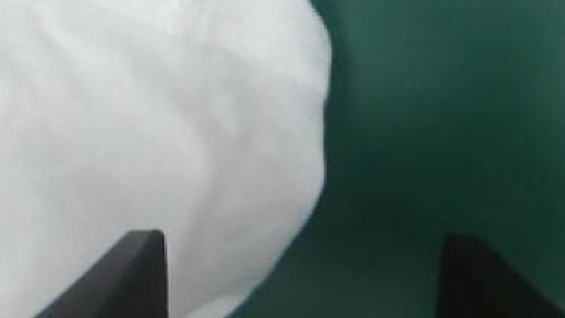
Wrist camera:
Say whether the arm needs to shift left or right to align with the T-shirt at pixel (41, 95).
Left.
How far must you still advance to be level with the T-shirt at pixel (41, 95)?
About 1.9 inches, forward only.
